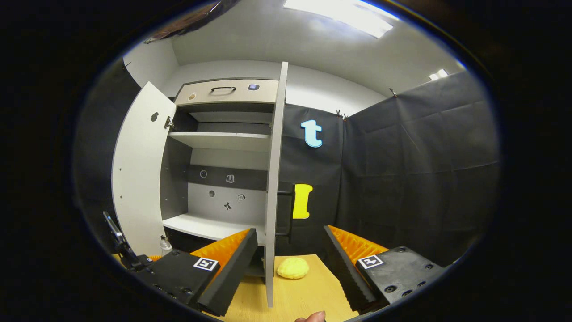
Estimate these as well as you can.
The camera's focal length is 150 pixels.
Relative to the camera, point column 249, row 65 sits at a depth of 2.197 metres.
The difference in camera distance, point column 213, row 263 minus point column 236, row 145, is -0.608 metres.
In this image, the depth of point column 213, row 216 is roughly 0.700 metres.
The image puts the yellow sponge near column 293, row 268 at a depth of 0.535 metres.
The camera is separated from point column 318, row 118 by 1.292 metres.
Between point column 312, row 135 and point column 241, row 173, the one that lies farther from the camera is point column 312, row 135.
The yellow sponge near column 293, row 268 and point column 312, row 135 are 1.120 metres apart.
